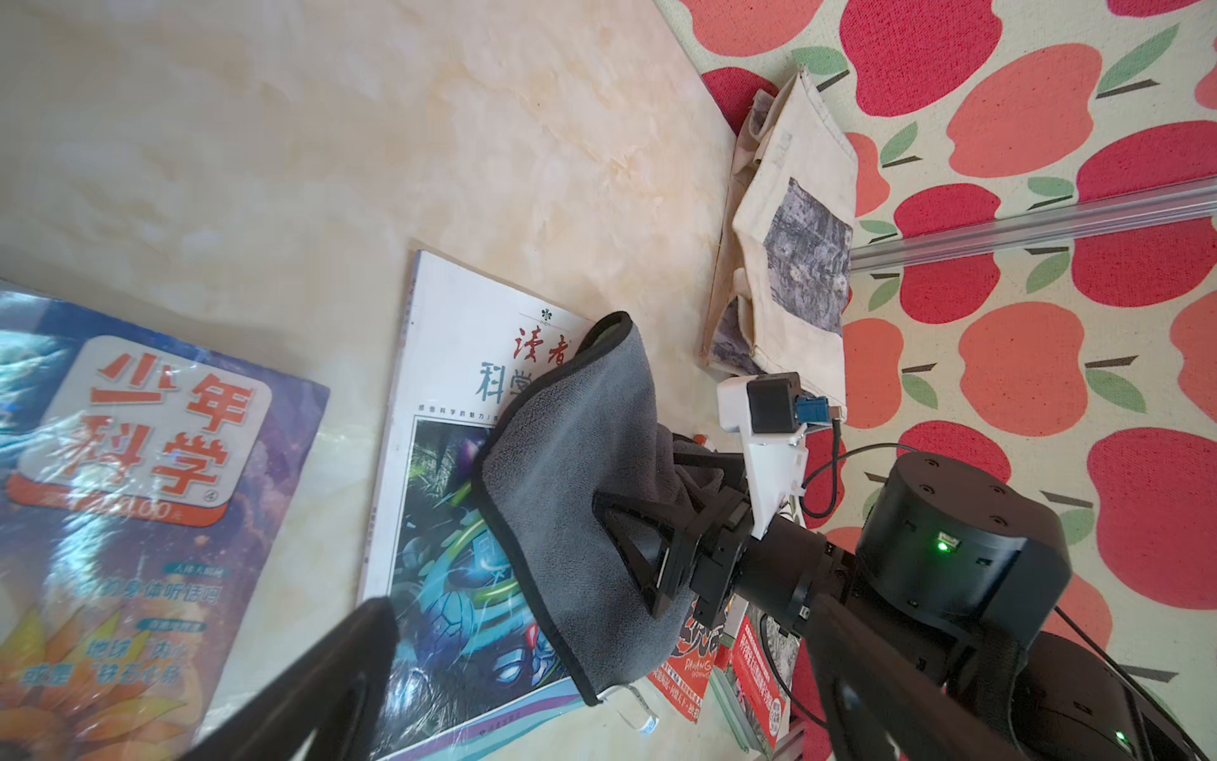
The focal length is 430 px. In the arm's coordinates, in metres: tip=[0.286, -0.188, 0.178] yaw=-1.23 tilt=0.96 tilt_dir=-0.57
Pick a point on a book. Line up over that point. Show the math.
Book: pixel (158, 437)
Where the gripper would land: (343, 500)
Error right in the image: about -0.064 m
Error up in the image: about 0.033 m
Image right, in the arm's axes = (cos(yaw), sin(yaw)) = (cos(-1.23), sin(-1.23)) = (0.334, -0.942)
Image up, in the arm's axes = (-sin(yaw), cos(yaw)) = (0.942, 0.334)
Move = error right * image right + error up * image up = -0.064 * (0.334, -0.942) + 0.033 * (0.942, 0.334) = (0.010, 0.071) m
Goal = tip + move = (0.286, -0.188) + (0.010, 0.071) = (0.296, -0.117) m
Distance to move = sqrt(0.010^2 + 0.071^2) = 0.072 m
Lined up already (within 0.02 m)? 0.072 >= 0.02, so no
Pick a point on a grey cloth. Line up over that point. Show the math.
Grey cloth: pixel (580, 437)
Where the gripper would land: (343, 500)
Error right in the image: about 0.127 m
Error up in the image: about 0.023 m
Image right, in the arm's axes = (cos(yaw), sin(yaw)) = (cos(-1.23), sin(-1.23)) = (0.334, -0.942)
Image up, in the arm's axes = (-sin(yaw), cos(yaw)) = (0.942, 0.334)
Move = error right * image right + error up * image up = 0.127 * (0.334, -0.942) + 0.023 * (0.942, 0.334) = (0.064, -0.112) m
Goal = tip + move = (0.286, -0.188) + (0.064, -0.112) = (0.350, -0.300) m
Distance to move = sqrt(0.064^2 + (-0.112)^2) = 0.129 m
Lined up already (within 0.02 m)? 0.129 >= 0.02, so no
